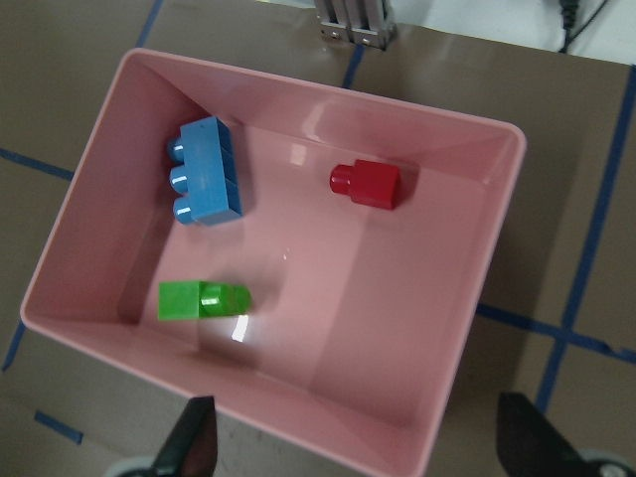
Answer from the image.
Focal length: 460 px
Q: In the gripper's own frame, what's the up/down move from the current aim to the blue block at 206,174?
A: 8.7 centimeters up.
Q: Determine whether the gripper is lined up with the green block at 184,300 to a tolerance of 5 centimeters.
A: No.
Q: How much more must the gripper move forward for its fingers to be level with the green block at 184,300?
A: 22.4 centimeters.
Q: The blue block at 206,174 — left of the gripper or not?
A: Yes.
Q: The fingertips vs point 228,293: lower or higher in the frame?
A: Lower.
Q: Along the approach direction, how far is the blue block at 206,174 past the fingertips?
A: 27.9 centimeters.
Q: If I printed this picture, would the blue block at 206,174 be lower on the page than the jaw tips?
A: No.
